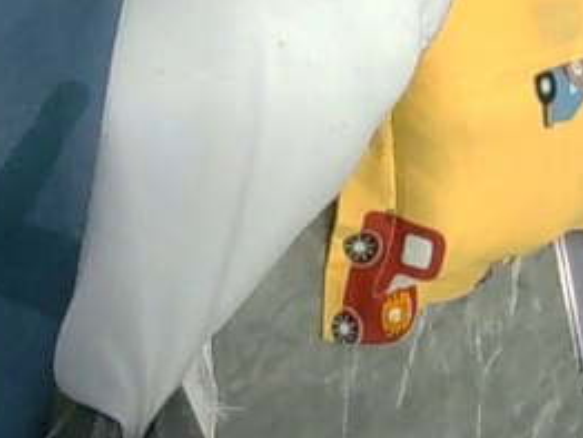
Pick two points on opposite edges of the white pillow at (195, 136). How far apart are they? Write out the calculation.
Actual span ~ 4.5 cm
Edge pixels: (109, 81), (316, 213)
Span in pixels = sqrt((316 - 109)**2 + (213 - 81)**2) = 246 px
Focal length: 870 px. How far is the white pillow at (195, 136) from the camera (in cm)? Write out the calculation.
Depth = focal length * actual span / span in pixels = 870 * 4.5 / 246 = 15.9 cm
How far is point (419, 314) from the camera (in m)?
0.540
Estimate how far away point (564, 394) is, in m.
0.625
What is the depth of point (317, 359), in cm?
49.0
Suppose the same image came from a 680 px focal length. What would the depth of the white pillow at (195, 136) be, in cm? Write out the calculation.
Depth = focal length * actual span / span in pixels = 680 * 4.5 / 246 = 12.4 cm
